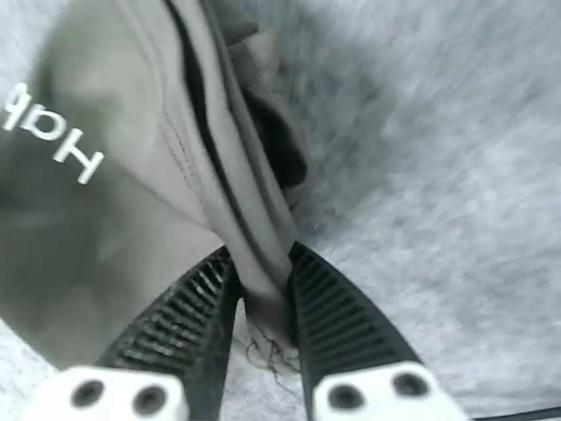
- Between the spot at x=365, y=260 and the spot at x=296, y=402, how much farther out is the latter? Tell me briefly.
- 2.5 cm farther.
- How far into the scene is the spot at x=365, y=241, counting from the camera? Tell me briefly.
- About 16.4 cm.
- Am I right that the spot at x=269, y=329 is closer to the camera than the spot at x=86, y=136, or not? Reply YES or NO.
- YES.
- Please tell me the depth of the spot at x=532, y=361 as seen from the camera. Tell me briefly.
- It's 15.6 cm away.
